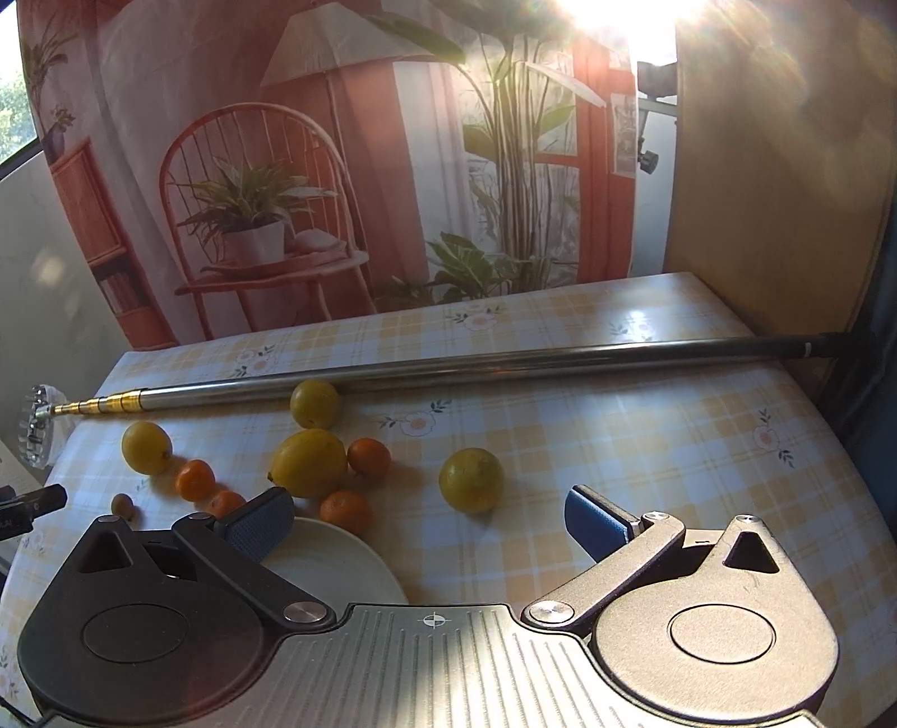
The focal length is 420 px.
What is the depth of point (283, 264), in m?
0.781
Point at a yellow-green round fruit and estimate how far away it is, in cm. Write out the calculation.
Pixel: (471, 476)
Endpoints: (471, 448), (471, 513)
Apparent size = 513 − 448 = 65 px
Physical size ≈ 4.7 cm
Distance = focal length × physical size ÷ apparent size = 420 × 4.7 ÷ 65 = 30.4 cm
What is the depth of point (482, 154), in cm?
61.0
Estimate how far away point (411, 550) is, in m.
0.290
